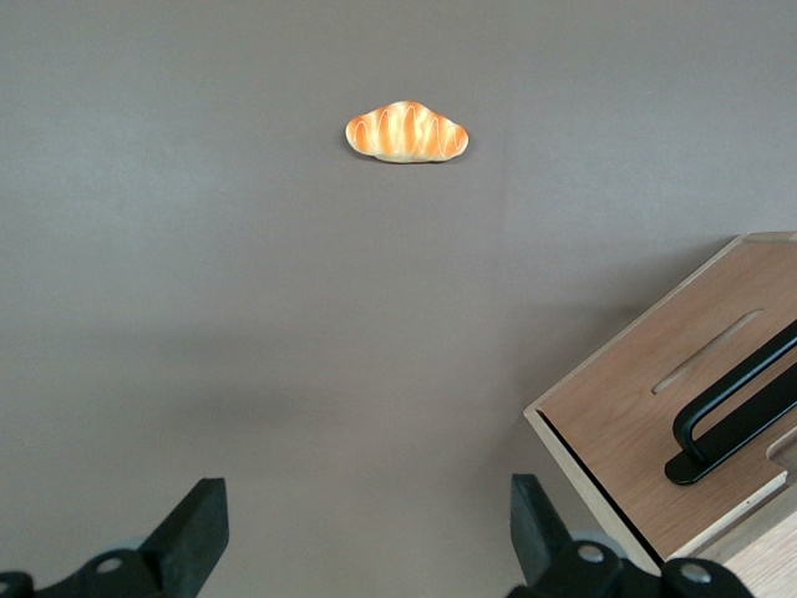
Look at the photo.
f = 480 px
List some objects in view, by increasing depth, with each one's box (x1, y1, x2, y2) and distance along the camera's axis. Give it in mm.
1. wooden box: [526, 233, 797, 597]; 437 mm
2. orange croissant: [345, 101, 468, 163]; 518 mm

